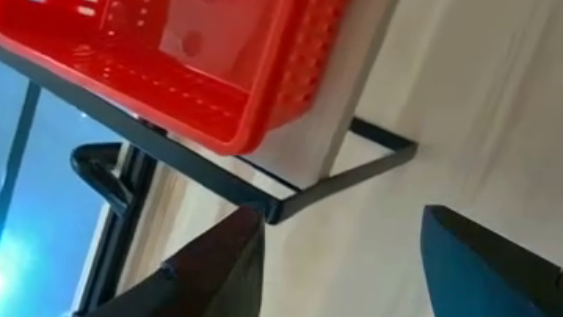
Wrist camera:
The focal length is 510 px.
how far point x=283, y=38 from point x=47, y=256
Measure in centimeters. Answer: 193.5 centimetres
Of point x=47, y=256 and point x=181, y=3, which lies nearer to the camera? Answer: point x=181, y=3
Under 20 centimetres from the camera, point x=61, y=7? Answer: no
Of point x=333, y=69 and point x=446, y=154, which lies nearer to the camera? Answer: point x=333, y=69
Report the depth value at point x=94, y=217. Measure in centimeters. Answer: 173.2 centimetres
